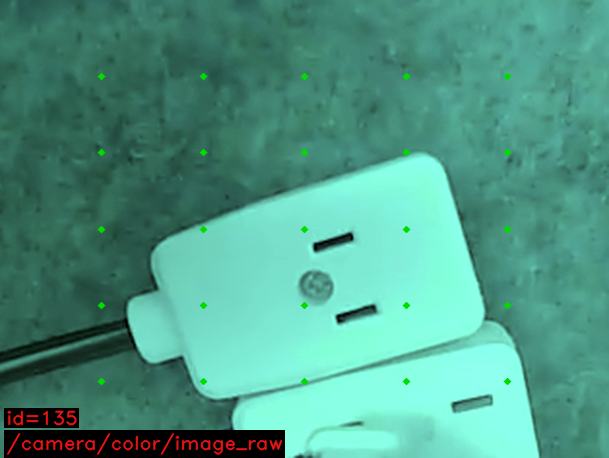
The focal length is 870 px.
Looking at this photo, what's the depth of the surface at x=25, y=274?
Close to 5.9 in.
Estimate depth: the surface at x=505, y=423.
Maybe 5.5 in.
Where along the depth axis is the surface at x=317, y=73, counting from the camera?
I'd estimate 5.9 in.
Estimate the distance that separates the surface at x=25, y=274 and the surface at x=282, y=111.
Roughly 2.0 in in a straight line.
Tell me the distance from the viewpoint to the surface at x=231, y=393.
Looks like 5.4 in.
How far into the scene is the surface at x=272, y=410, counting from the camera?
Somewhere near 5.4 in.
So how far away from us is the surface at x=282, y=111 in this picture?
5.9 in from the camera.
